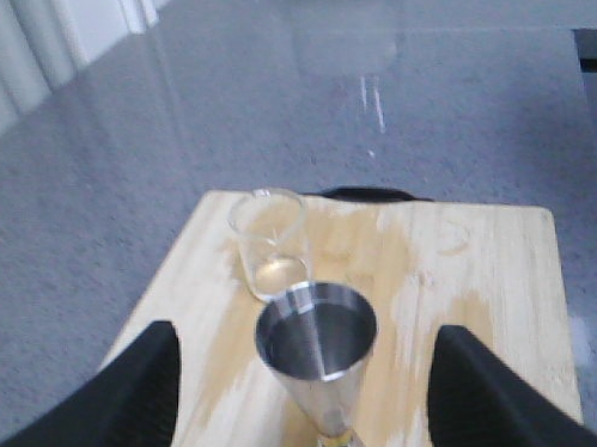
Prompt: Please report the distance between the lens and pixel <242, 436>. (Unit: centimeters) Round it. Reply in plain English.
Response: The range from the camera to pixel <242, 436> is 32 cm.

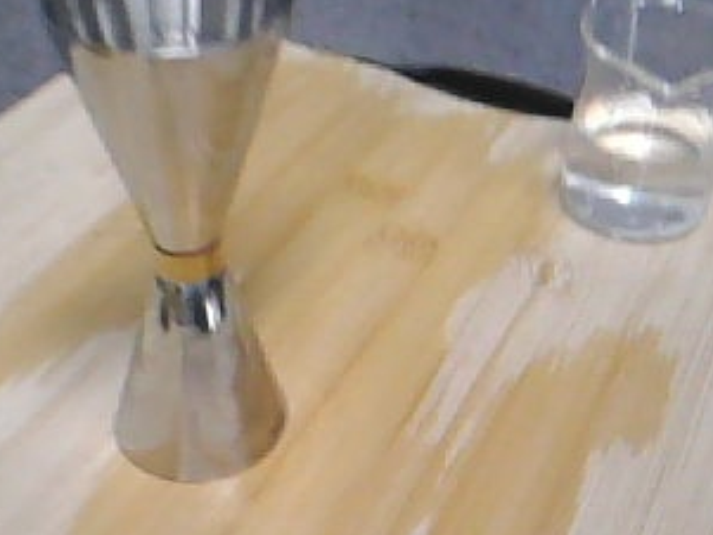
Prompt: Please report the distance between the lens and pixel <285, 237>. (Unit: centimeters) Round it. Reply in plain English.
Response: The range from the camera to pixel <285, 237> is 34 cm.

